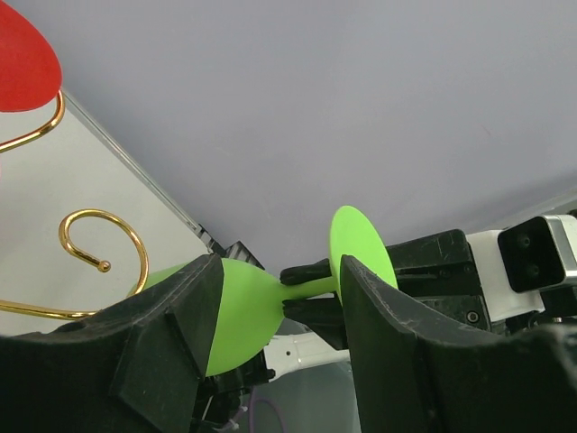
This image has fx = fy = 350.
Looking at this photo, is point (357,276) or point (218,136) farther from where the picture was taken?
Point (218,136).
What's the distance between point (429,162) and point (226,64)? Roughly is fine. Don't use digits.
Four hundred eighteen millimetres.
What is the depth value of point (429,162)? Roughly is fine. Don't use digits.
Six hundred eighty-four millimetres.
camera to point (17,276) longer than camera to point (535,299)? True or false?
True.
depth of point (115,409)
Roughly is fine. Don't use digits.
Sixty-six millimetres.
